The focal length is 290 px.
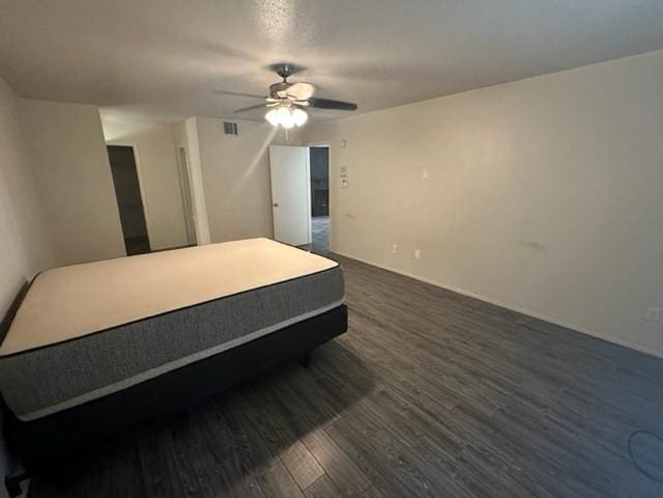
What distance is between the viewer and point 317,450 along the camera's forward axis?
1632 millimetres

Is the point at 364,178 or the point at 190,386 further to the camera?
the point at 364,178

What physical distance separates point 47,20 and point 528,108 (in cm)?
380

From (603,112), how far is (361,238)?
3.35 metres

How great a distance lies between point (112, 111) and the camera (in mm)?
4023

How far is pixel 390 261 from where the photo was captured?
4.65 m

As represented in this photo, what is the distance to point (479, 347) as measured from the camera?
2.59 meters

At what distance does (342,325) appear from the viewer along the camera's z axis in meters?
2.34

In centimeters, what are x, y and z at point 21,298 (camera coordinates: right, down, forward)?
(-217, 34, 199)

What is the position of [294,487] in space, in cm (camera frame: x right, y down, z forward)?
(-19, 120, 144)

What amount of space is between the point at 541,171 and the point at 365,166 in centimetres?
248

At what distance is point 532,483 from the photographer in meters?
1.45

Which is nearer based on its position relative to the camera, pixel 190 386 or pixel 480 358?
pixel 190 386

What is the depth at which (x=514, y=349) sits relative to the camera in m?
2.55

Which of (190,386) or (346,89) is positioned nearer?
(190,386)

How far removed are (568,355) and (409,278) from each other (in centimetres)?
209

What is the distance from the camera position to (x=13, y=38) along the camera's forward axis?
1.84 metres

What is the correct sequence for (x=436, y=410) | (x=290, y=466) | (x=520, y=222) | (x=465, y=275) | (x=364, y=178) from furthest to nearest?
(x=364, y=178) → (x=465, y=275) → (x=520, y=222) → (x=436, y=410) → (x=290, y=466)

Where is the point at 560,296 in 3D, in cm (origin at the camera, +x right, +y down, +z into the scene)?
(234, 48, 290)

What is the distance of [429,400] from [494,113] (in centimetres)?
297

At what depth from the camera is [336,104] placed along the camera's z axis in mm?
2619

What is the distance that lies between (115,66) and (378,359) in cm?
330

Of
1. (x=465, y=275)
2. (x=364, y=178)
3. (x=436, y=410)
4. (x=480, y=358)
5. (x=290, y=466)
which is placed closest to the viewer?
(x=290, y=466)
